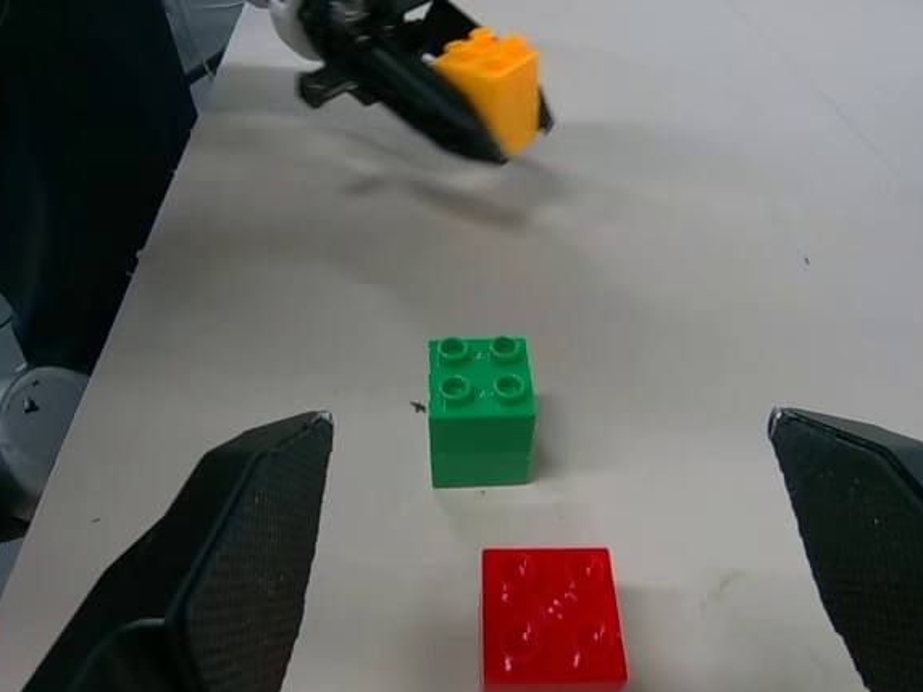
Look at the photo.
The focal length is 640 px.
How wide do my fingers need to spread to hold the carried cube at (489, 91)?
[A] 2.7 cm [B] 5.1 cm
[B]
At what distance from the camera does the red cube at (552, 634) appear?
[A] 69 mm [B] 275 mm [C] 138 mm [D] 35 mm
[C]
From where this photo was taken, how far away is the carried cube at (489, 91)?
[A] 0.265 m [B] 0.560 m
[A]
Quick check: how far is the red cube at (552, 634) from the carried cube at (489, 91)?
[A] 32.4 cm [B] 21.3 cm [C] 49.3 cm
[B]
